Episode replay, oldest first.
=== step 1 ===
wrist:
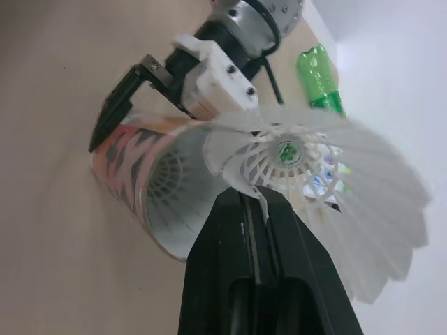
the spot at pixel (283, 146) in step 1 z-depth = 15.6 centimetres.
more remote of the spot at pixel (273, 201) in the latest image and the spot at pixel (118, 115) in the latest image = The spot at pixel (118, 115) in the latest image.
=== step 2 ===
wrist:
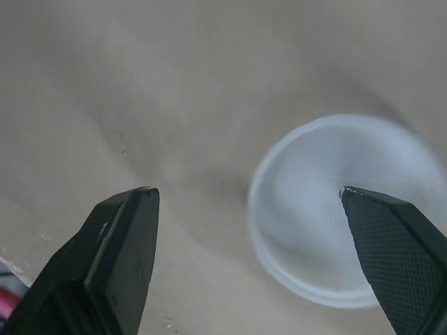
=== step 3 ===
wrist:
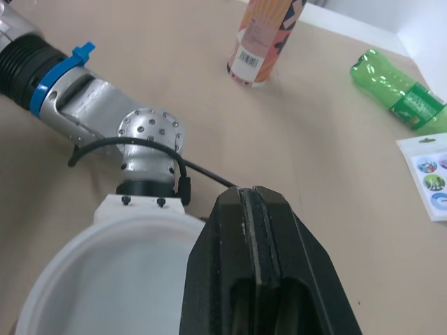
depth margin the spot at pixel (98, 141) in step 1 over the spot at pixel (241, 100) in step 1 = 4.8 centimetres.
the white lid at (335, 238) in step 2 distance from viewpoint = 10.2 centimetres.
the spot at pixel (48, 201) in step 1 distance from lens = 20.0 centimetres.
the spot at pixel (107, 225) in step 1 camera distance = 22.9 centimetres.
